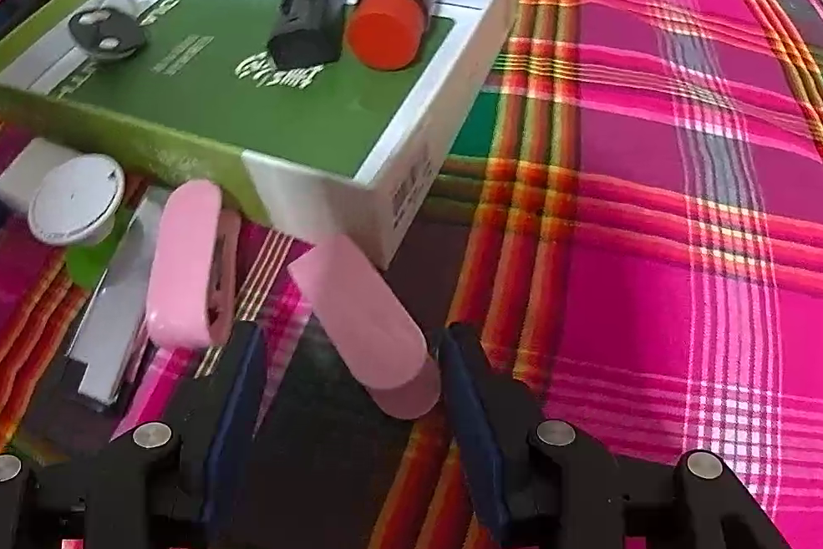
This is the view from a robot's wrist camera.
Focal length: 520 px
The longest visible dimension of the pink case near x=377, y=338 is 2 in.
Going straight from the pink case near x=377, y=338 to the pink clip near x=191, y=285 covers 2 in.
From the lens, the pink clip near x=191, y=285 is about 5 in away.
